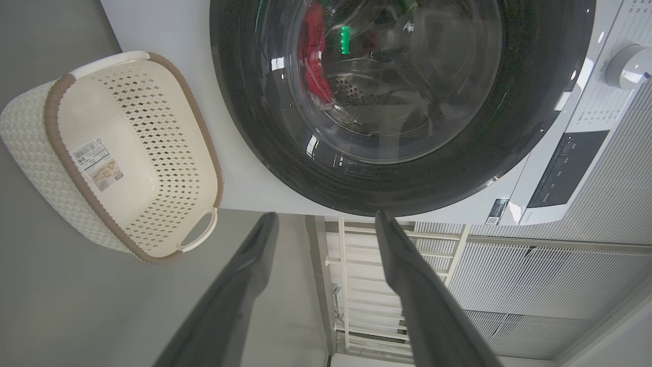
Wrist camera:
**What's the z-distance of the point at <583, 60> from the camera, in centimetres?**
Close to 27.9 cm.

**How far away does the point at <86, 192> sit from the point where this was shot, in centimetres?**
Maybe 26.6 cm.

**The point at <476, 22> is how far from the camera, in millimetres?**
About 327 mm.

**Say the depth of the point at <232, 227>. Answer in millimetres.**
827 mm or so.

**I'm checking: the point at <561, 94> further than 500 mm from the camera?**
no

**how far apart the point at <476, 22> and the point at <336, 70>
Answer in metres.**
About 0.218 m.

